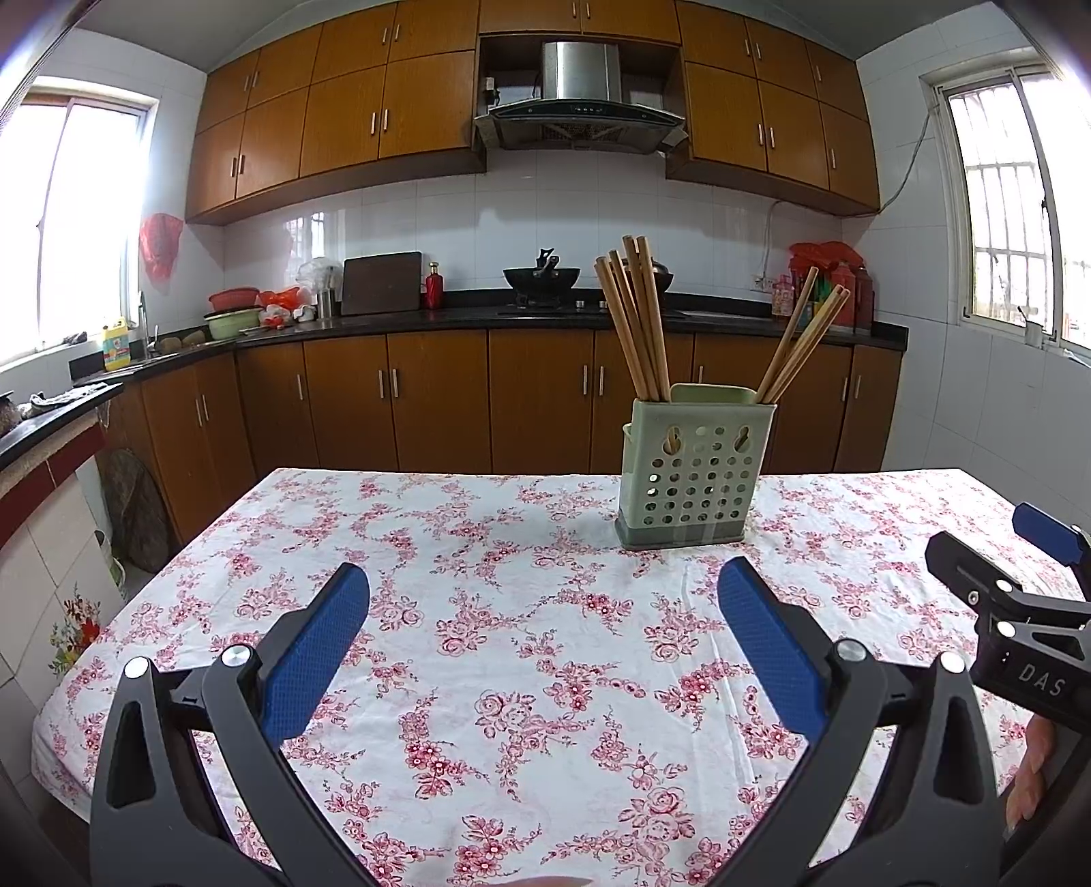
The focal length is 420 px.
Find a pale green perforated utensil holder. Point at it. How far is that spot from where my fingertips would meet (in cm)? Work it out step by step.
Where the fingertips would meet: pixel (543, 553), depth ≈ 13.1 cm
Pale green perforated utensil holder: pixel (687, 497), depth ≈ 34.7 cm
Forward = object depth − fingertip depth = 34.7 − 13.1 = 21.6 cm
Right of the fingertips ≈ 12.4 cm
Down from the fingertips ≈ 1.2 cm
Distance = √(forward² + right² + down²) = √(21.6² + 12.4² + 1.2²) = 24.9 cm
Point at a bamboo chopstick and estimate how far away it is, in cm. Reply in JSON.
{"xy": [607, 284], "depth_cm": 25.7}
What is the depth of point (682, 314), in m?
1.523
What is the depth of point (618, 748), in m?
0.178
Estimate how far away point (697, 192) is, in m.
1.678
